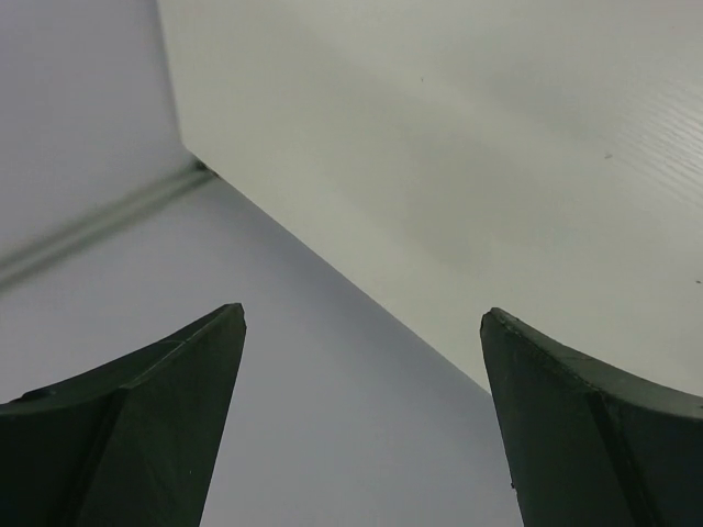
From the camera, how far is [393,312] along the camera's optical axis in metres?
0.511

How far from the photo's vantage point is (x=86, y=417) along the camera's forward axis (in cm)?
6.6

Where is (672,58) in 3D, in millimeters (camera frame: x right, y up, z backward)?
(158, 103, -213)

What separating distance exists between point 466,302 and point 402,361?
6.88 inches

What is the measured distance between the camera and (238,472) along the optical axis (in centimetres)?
45.6

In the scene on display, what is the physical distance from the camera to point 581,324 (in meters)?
0.339

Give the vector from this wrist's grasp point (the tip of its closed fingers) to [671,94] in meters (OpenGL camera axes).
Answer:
(0.163, 0.107, -0.072)

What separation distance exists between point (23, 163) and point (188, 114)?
7.87 inches

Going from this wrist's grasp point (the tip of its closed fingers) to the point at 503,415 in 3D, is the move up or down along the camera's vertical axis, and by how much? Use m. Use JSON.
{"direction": "down", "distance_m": 0.025}

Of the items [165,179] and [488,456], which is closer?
[488,456]

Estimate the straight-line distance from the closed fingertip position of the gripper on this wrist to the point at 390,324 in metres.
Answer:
0.419

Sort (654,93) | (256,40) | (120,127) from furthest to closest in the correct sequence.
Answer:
(120,127)
(256,40)
(654,93)

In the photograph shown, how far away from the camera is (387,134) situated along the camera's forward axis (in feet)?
1.199

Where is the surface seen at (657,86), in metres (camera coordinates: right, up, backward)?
(0.158, 0.094, -0.223)

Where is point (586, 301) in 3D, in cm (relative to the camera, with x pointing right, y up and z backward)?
(17.5, -2.8, -32.5)

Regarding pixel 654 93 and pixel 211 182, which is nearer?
pixel 654 93

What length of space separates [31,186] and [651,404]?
61.4 cm

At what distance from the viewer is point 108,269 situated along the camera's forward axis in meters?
0.577

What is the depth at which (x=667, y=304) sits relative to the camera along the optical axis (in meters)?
0.284

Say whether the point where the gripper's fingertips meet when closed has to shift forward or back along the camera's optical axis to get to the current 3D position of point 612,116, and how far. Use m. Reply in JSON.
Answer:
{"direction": "forward", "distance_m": 0.095}

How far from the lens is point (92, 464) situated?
6.8cm

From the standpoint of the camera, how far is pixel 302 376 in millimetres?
531

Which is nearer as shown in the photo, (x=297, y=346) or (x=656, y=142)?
(x=656, y=142)

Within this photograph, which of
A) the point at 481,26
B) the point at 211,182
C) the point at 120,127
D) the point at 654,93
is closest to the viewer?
the point at 654,93

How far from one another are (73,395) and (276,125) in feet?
1.404

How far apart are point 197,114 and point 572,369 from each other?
1.911ft

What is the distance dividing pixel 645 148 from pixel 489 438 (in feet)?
1.282
